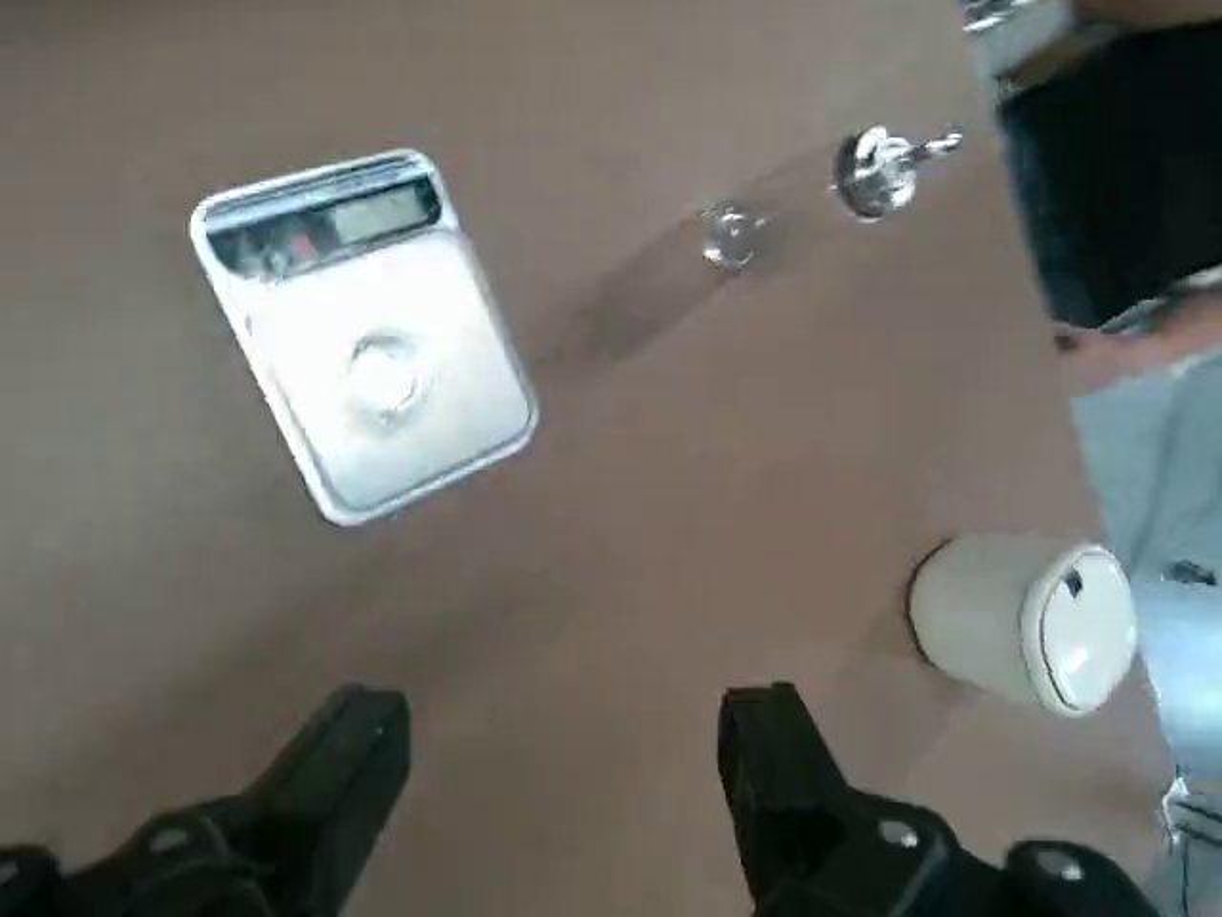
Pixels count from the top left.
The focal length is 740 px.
<question>To move the scale at <346, 276> toward the middle of the image, do I slide it left or right?
Options: right | left</question>
<answer>right</answer>
<question>Which vertical edge of the frame is the closest one to the white container at <1024, 616>, left or right?
Options: left | right</question>
<answer>right</answer>
